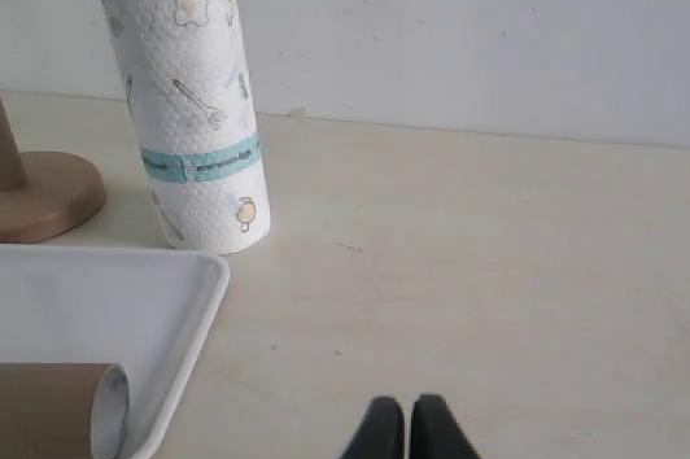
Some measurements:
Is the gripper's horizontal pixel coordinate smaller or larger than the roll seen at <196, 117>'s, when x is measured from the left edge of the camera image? larger
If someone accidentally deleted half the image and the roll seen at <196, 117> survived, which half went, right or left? right
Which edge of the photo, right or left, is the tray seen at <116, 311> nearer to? left
